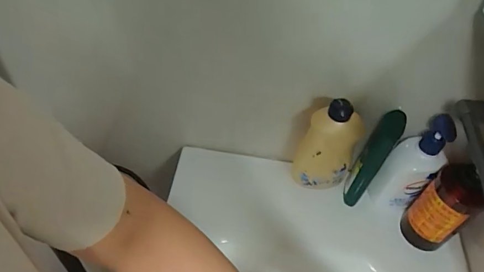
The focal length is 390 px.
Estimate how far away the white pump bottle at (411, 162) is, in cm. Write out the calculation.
Endpoints: (451, 117), (375, 202)
Physical span: about 17.3 cm
Span in the image = sqrt((451 - 375)^2 + (202 - 117)^2) = 114 px
Distance from the camera = focal length * physical span / span in the image = 390 * 17.3 / 114 = 59.2 cm
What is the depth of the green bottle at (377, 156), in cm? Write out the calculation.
Endpoints: (401, 110), (343, 199)
Physical span: about 16.6 cm
Span in the image = sqrt((401 - 343)^2 + (199 - 110)^2) = 106 px
Distance from the camera = focal length * physical span / span in the image = 390 * 16.6 / 106 = 61.1 cm
